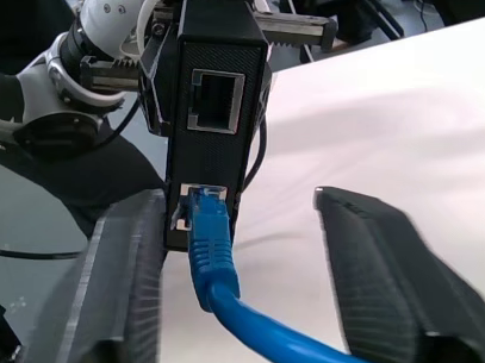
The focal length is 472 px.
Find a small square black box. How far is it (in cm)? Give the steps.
Pixel: (211, 111)
Edge pixels: (174, 110), (259, 117)
Apparent size = √((259 - 174)² + (117 - 110)²) = 85 px
Physical size ≈ 2.3 cm
Distance = focal length · physical size / apparent size = 472 · 2.3 / 85 = 12.8 cm
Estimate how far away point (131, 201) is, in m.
0.09
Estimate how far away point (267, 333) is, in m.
0.07
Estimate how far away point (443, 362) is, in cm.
6.2
